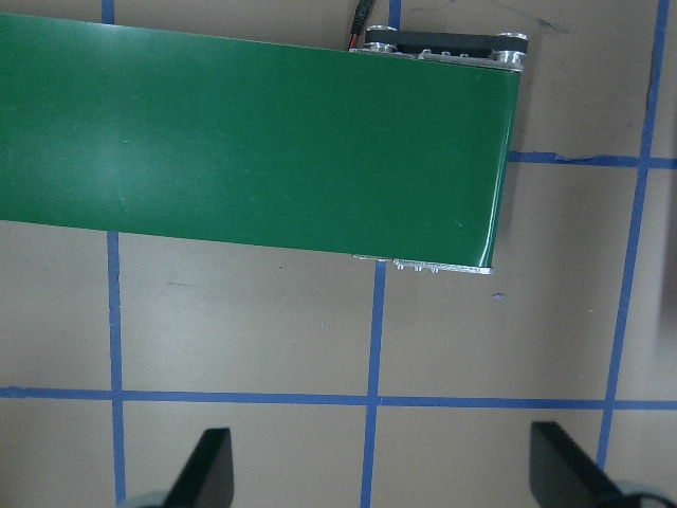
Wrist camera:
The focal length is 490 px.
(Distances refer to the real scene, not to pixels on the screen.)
How distant is the point at column 451, row 109 from the point at column 615, row 89? Tell me briefly.
Approximately 18 cm.
How distant is the point at column 614, row 428 from the point at column 285, row 69? Tell me briefly.
Approximately 47 cm.
How distant is the point at column 261, row 205 from the point at column 446, row 363? Tell me briefly.
Approximately 24 cm.
distance from camera to the point at column 285, row 69? Tell me briefly.
Estimated at 36 cm.
Quick sanity check: the point at column 615, row 89 more than 100 cm out from the camera? (yes/no)
No.
what depth is the point at column 451, row 109 at
Tell me briefly.
Close to 37 cm.
Distance of the point at column 614, row 428 from the lens? Tell me briefly.
It's roughly 50 cm from the lens.
